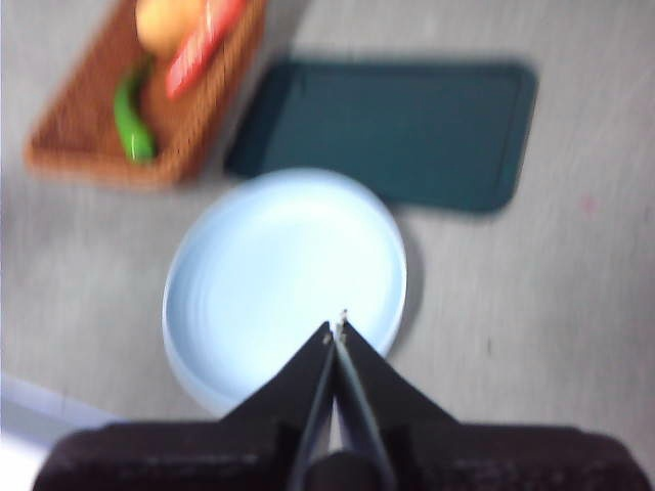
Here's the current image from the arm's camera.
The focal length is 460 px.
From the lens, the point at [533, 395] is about 11.9 inches away.
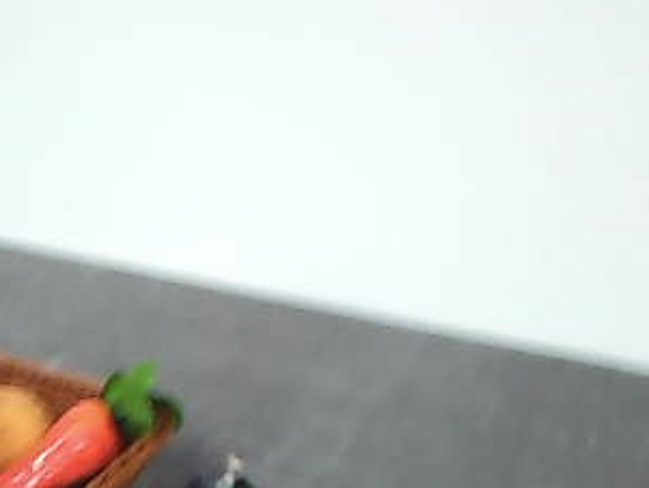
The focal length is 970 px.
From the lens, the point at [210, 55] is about 33.7 inches away.
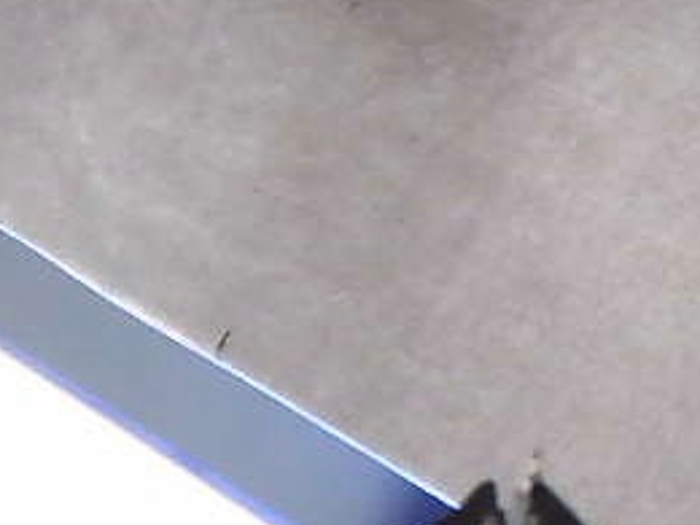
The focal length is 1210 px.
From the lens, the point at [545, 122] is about 16.9 inches away.
